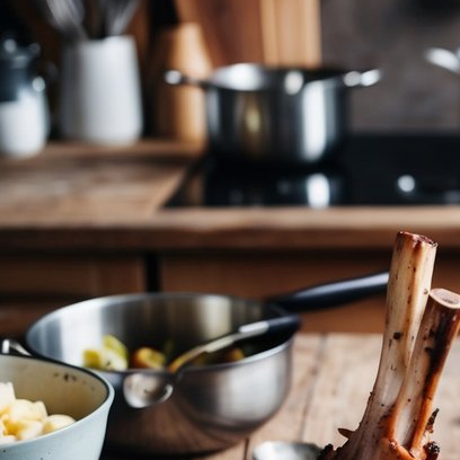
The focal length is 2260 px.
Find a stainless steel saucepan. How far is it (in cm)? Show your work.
Pixel: (195, 386)
Opposite edges: (27, 350), (383, 290)
Apparent span = sqrt((383 - 27)**2 + (350 - 290)**2) = 361 px
Real span ~ 24.4 cm
Depth = focal length * real span / apparent span = 2260 * 24.4 / 361 = 152.8 cm
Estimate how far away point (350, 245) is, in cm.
228.1
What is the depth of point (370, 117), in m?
2.858
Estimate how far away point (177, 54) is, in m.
2.738
